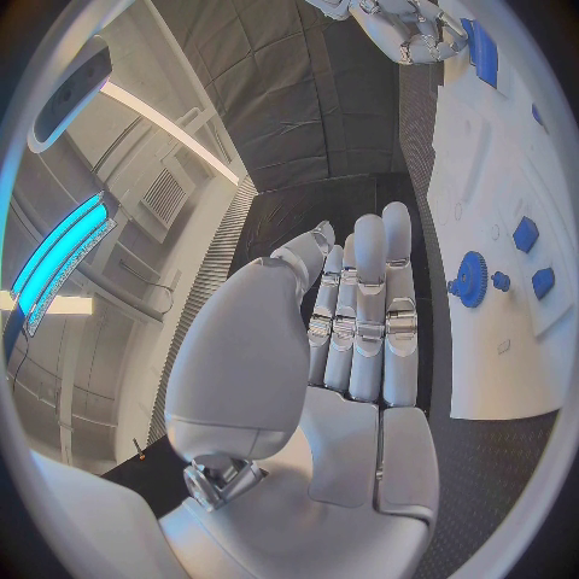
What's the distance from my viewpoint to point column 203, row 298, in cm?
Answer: 120.4
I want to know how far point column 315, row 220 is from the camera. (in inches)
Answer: 41.7
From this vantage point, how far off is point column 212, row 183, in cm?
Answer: 197.6
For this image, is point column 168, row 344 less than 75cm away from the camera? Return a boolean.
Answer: False
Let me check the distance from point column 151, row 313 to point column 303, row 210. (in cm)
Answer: 162.3
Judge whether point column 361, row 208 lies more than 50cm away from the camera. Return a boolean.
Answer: True
